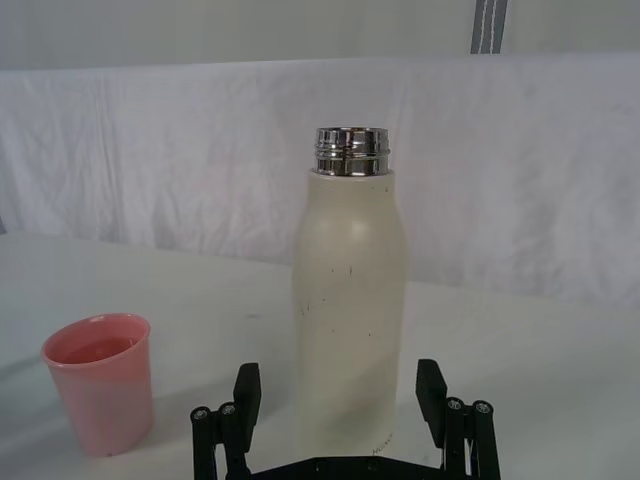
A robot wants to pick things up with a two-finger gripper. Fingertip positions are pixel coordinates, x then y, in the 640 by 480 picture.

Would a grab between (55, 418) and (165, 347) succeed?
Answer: Yes

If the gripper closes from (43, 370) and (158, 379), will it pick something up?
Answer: Yes

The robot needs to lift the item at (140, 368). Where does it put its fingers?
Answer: [[30, 394], [169, 352]]

